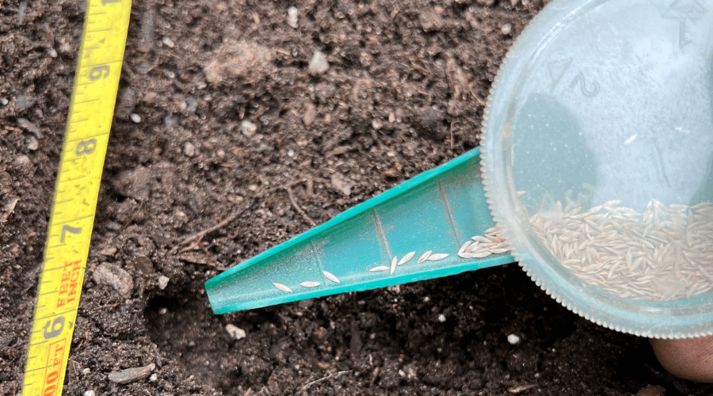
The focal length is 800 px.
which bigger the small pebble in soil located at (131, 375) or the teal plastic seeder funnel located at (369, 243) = The teal plastic seeder funnel
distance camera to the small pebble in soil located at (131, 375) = 7.9 inches
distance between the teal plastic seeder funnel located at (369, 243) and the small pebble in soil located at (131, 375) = 2.7 inches
